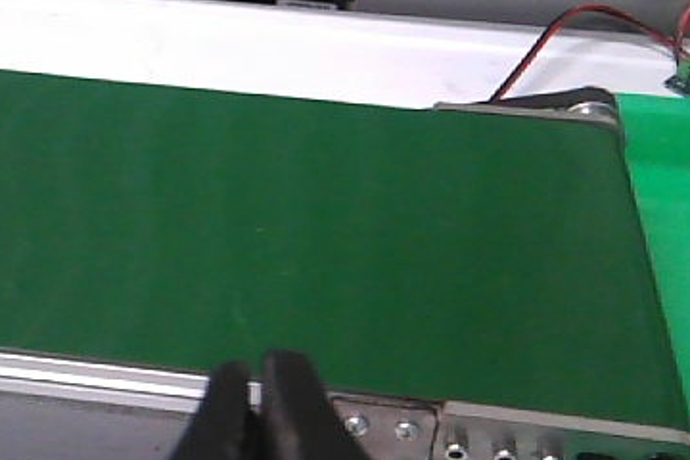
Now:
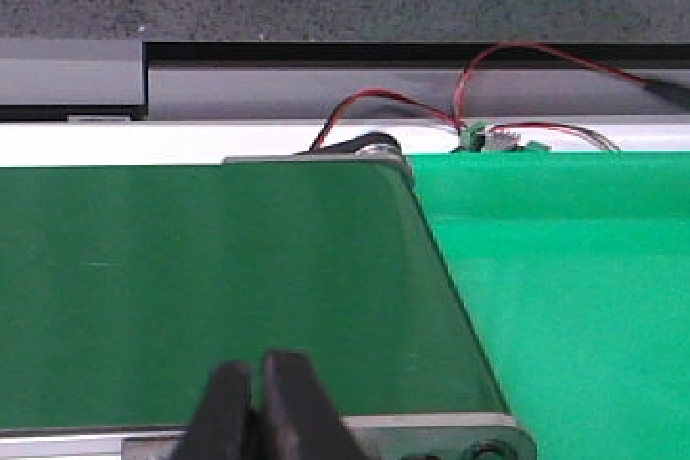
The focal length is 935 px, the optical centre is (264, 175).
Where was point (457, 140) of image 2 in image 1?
[673, 68]
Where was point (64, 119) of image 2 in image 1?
[272, 2]
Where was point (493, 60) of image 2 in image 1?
out of view
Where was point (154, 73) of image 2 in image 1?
out of view
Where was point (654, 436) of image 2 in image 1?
out of view
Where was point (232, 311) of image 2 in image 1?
[435, 279]
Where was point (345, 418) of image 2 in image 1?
[533, 411]
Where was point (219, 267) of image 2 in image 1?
[424, 228]
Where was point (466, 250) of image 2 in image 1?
[666, 199]
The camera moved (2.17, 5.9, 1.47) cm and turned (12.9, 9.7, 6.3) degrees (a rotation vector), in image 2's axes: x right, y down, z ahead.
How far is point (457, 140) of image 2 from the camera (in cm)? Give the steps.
Same point in image 1: (673, 68)
Lens distortion: small
With the camera's turn undone = (673, 68) rotated by (-12.9, -9.7, -6.3) degrees = (492, 246)
Shift in y = 246 − 140 = 106 px
Pixels from centre = 246 − 175 = 71 px
Depth = (focal length × move down − pixels from centre × move ahead) ÷ shift = (935 × 5.9 − 71 × 1.47) ÷ 106 = (5516.5 − 104.37) ÷ 106 = 5412.13 ÷ 106 = 51.1 cm
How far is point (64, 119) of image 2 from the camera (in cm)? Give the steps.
Same point in image 1: (272, 2)
Lens distortion: small
With the camera's turn undone = (272, 2) rotated by (-12.9, -9.7, -6.3) degrees = (106, 223)
Shift in y = 223 − 119 = 104 px
Pixels from centre = 223 − 175 = 48 px
Depth = (focal length × move down − pixels from centre × move ahead) ÷ shift = (935 × 5.9 − 48 × 1.47) ÷ 104 = (5516.5 − 70.56) ÷ 104 = 5445.94 ÷ 104 = 52.4 cm
